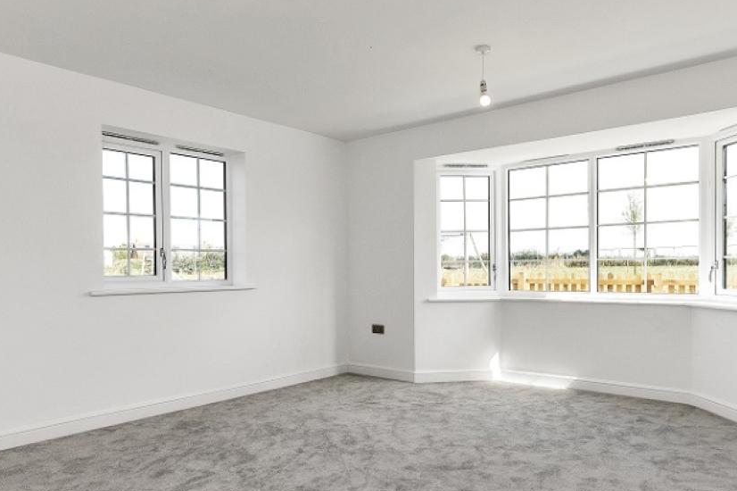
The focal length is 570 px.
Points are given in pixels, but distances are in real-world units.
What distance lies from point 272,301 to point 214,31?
275 centimetres

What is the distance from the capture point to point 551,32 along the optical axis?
11.4 ft

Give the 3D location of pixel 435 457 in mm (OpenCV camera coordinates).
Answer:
(412, 1290, 3396)

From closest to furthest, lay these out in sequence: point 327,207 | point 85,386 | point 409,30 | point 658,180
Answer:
1. point 409,30
2. point 85,386
3. point 658,180
4. point 327,207

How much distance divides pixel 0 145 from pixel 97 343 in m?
1.49

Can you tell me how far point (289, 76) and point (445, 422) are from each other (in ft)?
9.24

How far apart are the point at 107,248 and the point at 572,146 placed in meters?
4.07

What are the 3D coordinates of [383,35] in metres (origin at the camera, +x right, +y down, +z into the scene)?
(0.09, -1.28, 3.50)

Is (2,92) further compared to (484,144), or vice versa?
(484,144)

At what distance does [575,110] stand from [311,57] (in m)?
2.30

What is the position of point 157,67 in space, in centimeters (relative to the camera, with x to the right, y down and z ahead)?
(-148, -125, 404)

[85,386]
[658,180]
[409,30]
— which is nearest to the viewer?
[409,30]

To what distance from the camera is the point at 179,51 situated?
3744 millimetres

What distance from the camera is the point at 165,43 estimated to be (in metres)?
3.61

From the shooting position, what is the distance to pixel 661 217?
507 cm

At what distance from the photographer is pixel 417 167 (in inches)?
230

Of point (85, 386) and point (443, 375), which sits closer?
point (85, 386)

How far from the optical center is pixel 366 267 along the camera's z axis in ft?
20.1

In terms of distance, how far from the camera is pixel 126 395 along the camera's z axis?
4.31 metres

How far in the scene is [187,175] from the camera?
5.06 meters

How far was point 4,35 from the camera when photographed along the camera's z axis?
3483 mm

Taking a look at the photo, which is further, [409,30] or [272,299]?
[272,299]

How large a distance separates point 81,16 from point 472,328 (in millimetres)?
4290
